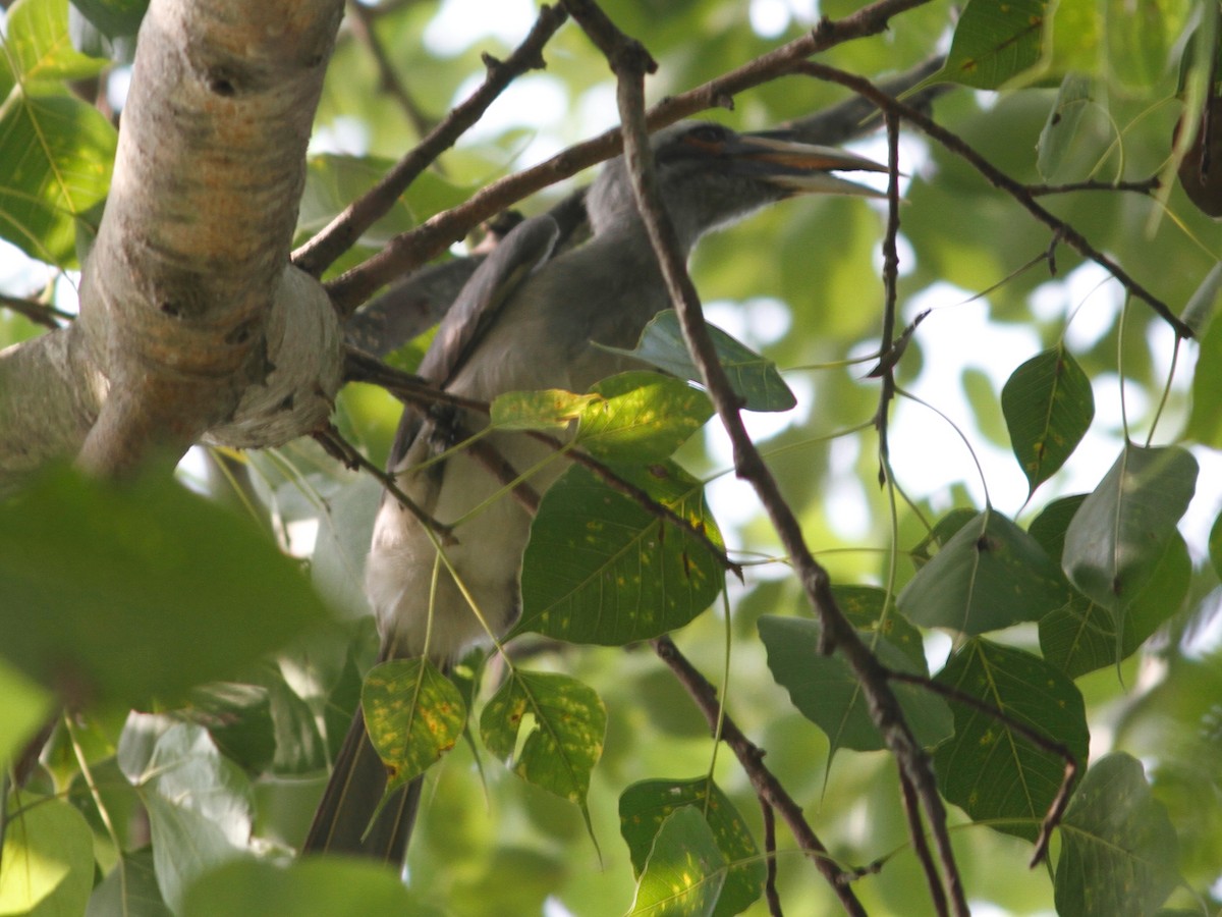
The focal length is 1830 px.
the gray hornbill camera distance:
91 centimeters
